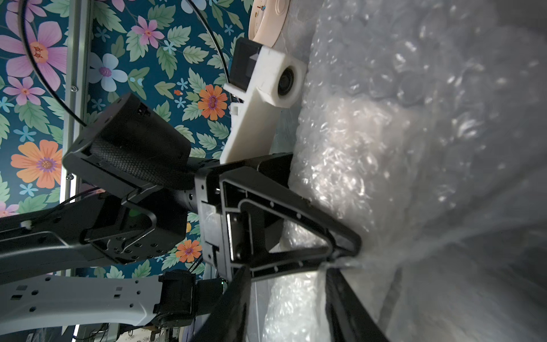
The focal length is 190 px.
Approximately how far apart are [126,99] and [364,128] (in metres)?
0.164

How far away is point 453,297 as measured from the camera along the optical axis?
0.103m

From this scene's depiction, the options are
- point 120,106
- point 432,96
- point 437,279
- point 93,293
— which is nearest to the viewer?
point 432,96

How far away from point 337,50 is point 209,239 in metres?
0.126

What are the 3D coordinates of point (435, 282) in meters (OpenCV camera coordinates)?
(0.089, 0.062, 0.110)

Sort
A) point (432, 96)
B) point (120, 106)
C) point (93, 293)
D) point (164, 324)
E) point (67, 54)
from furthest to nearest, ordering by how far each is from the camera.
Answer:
1. point (67, 54)
2. point (164, 324)
3. point (93, 293)
4. point (120, 106)
5. point (432, 96)

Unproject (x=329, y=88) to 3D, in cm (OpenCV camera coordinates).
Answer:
(2.4, -3.6, 9.5)

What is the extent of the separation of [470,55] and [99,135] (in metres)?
0.193

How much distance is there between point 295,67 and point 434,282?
0.147m

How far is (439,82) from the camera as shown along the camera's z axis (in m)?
0.065

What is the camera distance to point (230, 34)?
0.618 metres

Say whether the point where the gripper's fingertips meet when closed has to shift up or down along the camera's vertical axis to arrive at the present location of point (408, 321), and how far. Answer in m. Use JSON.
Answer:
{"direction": "down", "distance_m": 0.040}

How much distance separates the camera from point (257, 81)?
0.420ft

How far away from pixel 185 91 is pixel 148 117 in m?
0.533

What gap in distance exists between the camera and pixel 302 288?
116 mm

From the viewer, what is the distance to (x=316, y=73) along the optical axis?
103 mm

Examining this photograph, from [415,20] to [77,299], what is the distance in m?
0.500

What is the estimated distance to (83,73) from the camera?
1.568 ft

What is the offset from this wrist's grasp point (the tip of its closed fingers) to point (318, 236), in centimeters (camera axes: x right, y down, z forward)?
(1.9, -1.7, 0.4)

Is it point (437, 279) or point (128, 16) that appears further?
point (128, 16)

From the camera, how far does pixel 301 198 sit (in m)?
0.109

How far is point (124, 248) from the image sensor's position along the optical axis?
0.188 metres

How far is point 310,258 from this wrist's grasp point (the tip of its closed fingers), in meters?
0.019

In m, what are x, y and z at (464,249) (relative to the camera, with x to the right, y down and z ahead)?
(0.097, 0.041, 0.101)

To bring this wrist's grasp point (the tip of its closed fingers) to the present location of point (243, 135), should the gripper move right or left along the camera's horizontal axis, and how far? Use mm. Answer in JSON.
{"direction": "left", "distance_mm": 29}

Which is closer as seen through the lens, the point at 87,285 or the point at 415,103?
the point at 415,103

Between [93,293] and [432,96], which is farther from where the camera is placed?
[93,293]
